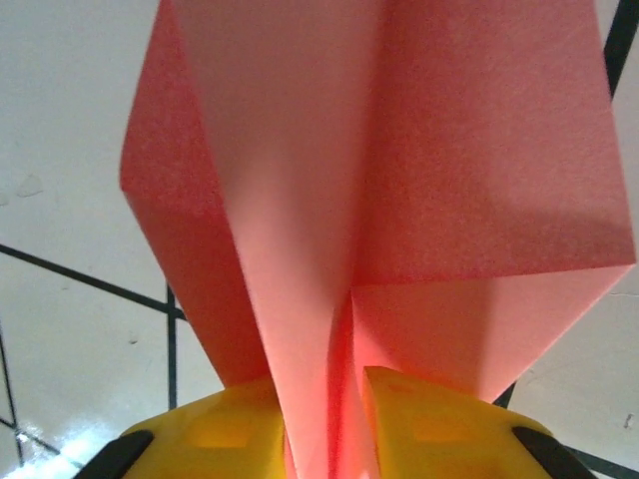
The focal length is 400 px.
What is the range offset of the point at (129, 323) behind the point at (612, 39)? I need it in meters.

0.071 metres

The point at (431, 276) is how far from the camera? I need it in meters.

0.075 metres

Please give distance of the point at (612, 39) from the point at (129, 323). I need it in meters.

0.153 metres

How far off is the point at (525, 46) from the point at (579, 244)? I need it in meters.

0.036 metres

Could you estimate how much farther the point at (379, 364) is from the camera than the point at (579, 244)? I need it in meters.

0.022 metres

